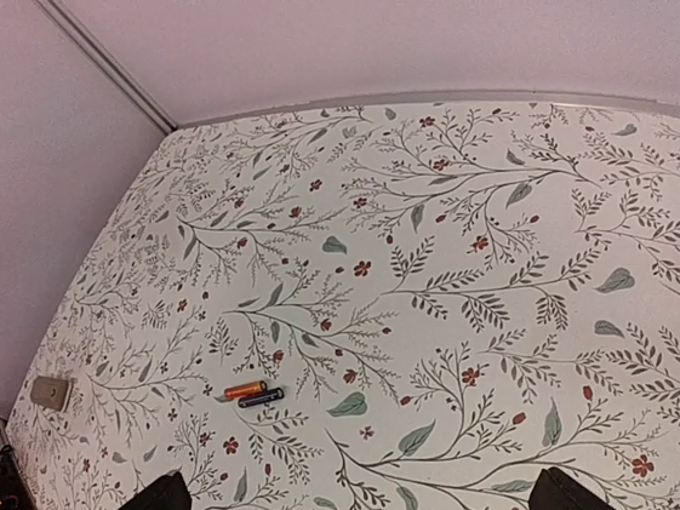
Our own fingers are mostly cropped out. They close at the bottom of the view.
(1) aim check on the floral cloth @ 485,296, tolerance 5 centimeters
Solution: no
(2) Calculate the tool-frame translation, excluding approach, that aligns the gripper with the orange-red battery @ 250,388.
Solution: left 9.1 centimeters / down 14.0 centimeters
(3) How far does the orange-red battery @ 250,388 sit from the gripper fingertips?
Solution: 27.8 centimeters
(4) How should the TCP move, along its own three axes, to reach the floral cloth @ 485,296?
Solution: right 10.2 centimeters / down 4.7 centimeters / forward 21.5 centimeters
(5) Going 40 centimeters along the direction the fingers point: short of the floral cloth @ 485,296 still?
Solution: no
